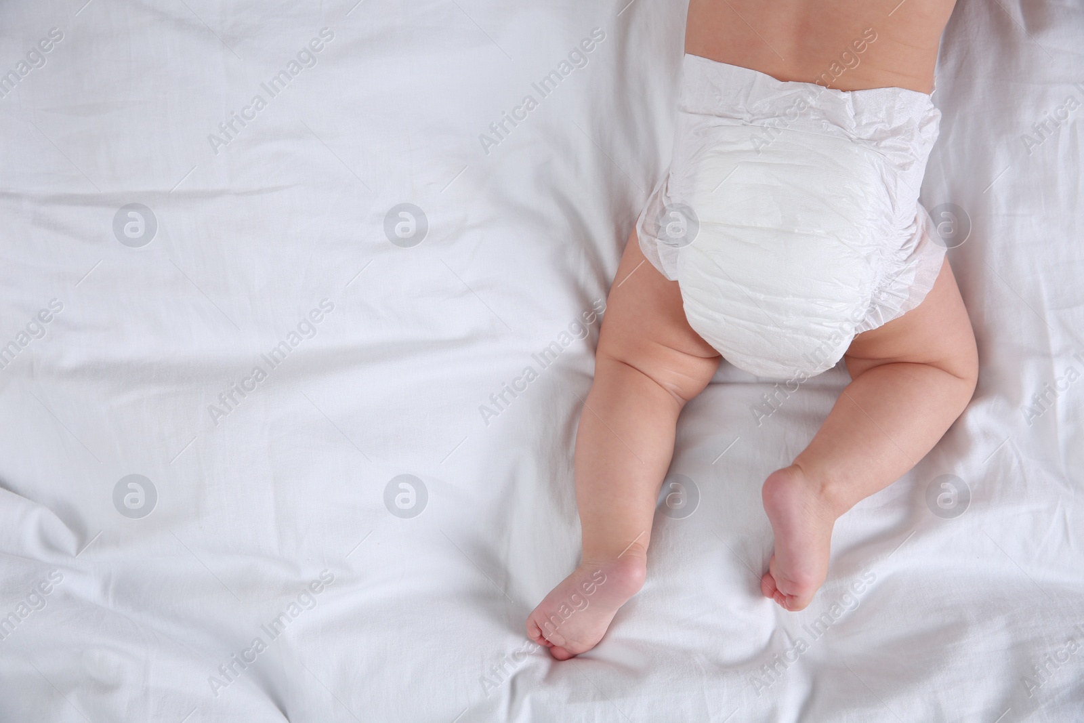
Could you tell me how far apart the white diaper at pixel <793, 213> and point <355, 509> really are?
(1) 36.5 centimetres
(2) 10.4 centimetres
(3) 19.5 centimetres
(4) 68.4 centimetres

1

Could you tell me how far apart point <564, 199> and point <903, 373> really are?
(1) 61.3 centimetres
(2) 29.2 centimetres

2

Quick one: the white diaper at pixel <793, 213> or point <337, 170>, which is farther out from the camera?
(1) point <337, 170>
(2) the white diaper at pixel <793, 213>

1

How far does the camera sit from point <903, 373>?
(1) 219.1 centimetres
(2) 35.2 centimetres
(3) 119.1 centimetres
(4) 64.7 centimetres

4

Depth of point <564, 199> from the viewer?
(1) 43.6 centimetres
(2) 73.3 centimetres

2

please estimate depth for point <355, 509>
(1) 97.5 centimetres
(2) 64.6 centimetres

2

